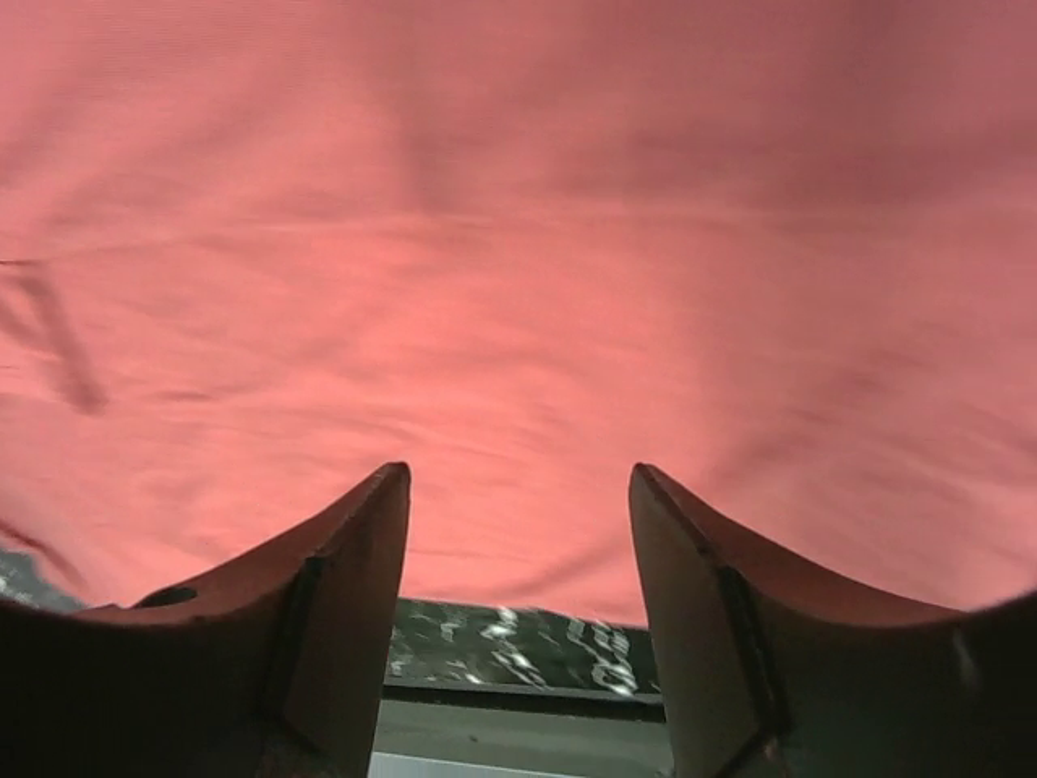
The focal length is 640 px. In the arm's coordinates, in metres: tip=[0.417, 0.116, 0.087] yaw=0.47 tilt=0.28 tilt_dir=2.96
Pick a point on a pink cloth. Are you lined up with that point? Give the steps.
Pink cloth: at (520, 247)
Spot straight below the gripper: (573, 297)
Error right in the image: about -0.017 m
Error up in the image: about 0.017 m
Image right, in the arm's axes = (cos(yaw), sin(yaw)) = (cos(0.47), sin(0.47)) = (0.892, 0.453)
Image up, in the arm's axes = (-sin(yaw), cos(yaw)) = (-0.453, 0.892)
Move = error right * image right + error up * image up = -0.017 * (0.892, 0.453) + 0.017 * (-0.453, 0.892) = (-0.023, 0.007) m
Goal = tip + move = (0.417, 0.116) + (-0.023, 0.007) = (0.394, 0.123) m
Distance to move = sqrt((-0.023)^2 + 0.007^2) = 0.024 m
Lined up (within 0.02 m)? 0.024 >= 0.02, so no
